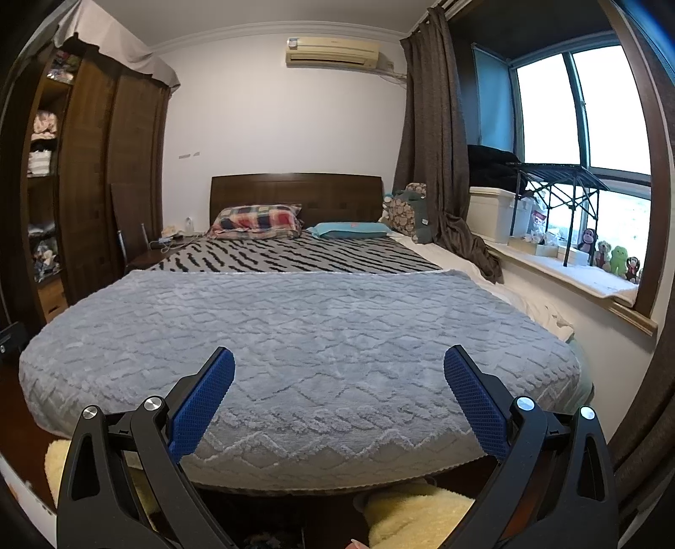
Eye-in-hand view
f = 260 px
the surface at (x=203, y=282) depth (from camera) ... 0.85 m
the surface at (x=315, y=222) to the surface at (x=342, y=108) straight line ... 1.08 m
distance from camera to the surface at (x=342, y=108) ... 1.96 m
estimated 3D distance, the surface at (x=243, y=222) to the surface at (x=210, y=193) ... 0.65 m
